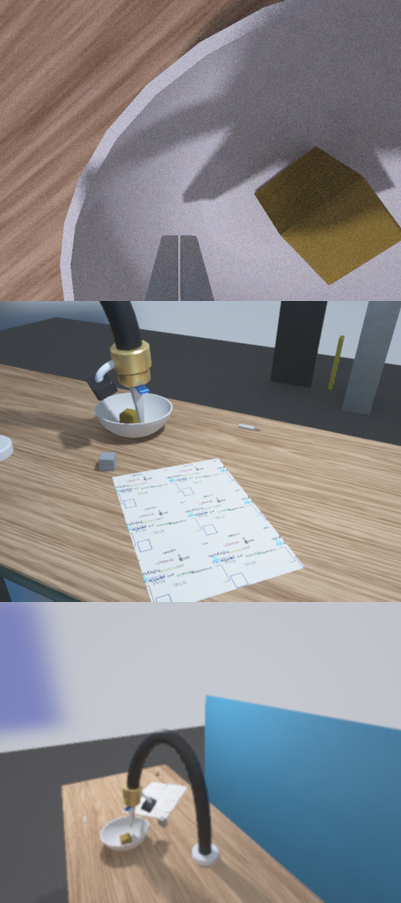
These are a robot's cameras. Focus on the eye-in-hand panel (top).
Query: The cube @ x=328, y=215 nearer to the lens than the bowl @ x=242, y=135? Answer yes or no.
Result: Yes
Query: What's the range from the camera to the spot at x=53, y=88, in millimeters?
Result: 113 millimeters
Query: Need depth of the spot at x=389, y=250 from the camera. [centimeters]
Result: 14 centimeters
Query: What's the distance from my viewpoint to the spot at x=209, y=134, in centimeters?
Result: 12 centimeters
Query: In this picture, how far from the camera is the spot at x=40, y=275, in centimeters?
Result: 14 centimeters
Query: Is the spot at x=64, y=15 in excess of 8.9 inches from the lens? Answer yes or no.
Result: No
